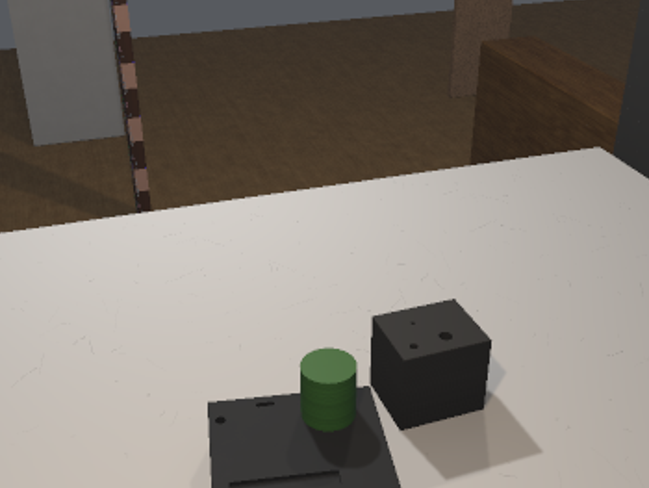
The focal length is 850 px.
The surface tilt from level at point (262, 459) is 0 deg.
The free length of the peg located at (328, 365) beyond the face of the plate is 4.7cm.
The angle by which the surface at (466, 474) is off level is 0 deg.
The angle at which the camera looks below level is 30 deg.
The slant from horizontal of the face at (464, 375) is 90 deg.
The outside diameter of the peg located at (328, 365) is 4.4cm.
